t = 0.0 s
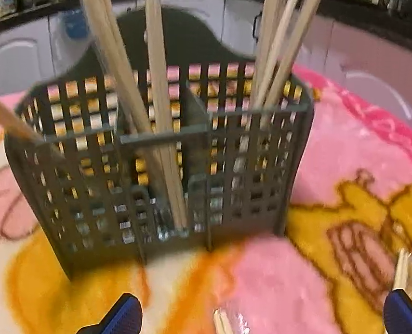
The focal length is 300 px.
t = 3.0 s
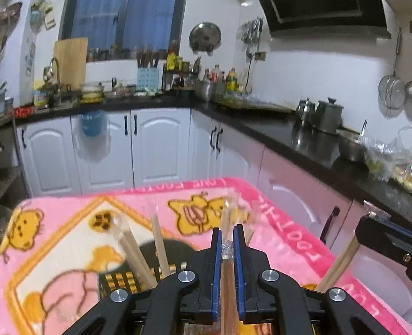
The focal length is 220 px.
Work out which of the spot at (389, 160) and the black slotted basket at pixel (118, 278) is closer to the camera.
the black slotted basket at pixel (118, 278)
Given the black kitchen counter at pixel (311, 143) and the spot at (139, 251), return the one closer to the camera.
the spot at (139, 251)
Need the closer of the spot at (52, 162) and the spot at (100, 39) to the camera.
the spot at (52, 162)
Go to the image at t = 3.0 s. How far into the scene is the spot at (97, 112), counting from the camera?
119.4 cm
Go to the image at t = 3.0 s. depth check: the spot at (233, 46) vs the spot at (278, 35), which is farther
the spot at (233, 46)
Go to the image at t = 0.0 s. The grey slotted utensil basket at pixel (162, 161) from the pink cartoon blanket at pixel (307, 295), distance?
13.3 cm
